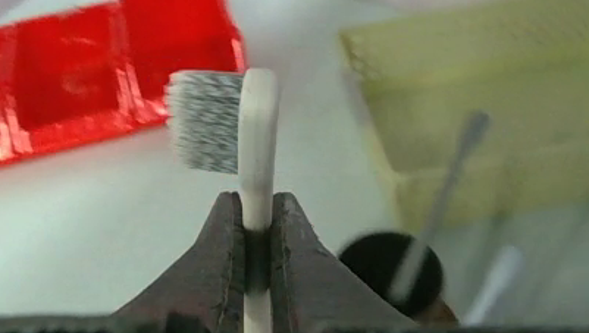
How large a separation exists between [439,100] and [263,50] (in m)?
0.219

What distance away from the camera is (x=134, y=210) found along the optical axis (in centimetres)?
58.5

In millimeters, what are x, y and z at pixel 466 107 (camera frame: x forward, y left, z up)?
(632, -169, 59)

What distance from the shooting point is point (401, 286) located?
401mm

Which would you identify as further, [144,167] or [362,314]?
[144,167]

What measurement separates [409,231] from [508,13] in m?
0.259

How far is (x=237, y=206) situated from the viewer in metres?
0.127

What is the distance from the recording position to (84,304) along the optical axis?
0.519 meters

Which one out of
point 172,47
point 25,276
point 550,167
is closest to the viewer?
point 550,167

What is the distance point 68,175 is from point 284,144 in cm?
21.9

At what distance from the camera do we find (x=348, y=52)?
62.3 cm

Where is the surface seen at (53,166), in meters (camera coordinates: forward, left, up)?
(0.635, 0.247, 0.000)

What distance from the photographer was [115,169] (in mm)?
625

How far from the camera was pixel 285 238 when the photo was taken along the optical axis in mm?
113

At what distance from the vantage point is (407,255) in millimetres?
395

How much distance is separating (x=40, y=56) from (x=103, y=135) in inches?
6.76

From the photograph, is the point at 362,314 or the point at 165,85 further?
the point at 165,85

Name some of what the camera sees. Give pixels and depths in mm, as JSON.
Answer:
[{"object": "slim white toothbrush", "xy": [259, 145], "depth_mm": 113}]
